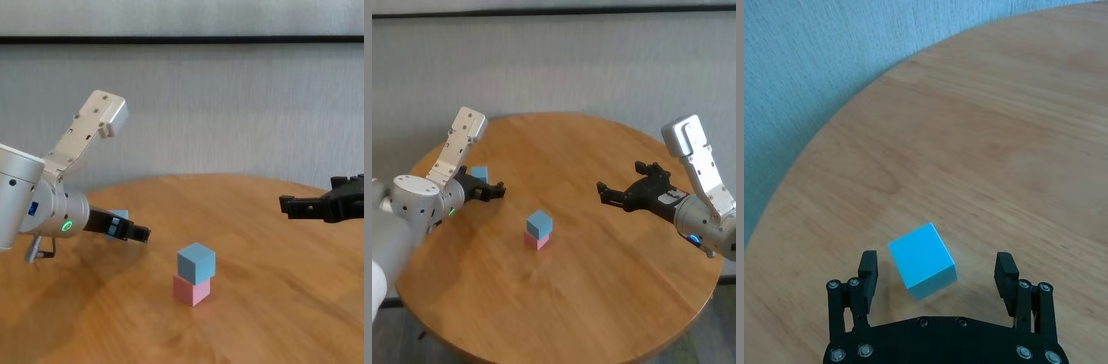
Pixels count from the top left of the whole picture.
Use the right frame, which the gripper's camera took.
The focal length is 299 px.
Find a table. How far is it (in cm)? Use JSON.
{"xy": [1042, 136], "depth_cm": 23.9}
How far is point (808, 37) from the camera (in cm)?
27.2
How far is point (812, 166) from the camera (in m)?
0.26
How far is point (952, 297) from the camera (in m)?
0.18
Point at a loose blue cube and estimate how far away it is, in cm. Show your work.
Position in the image: (921, 260)
Edges: (908, 233), (938, 290)
Apparent span = √((938 - 908)² + (290 - 233)²) = 64 px
True span ≈ 3.9 cm
Depth = focal length · true span / apparent span = 299 · 3.9 / 64 = 18.2 cm
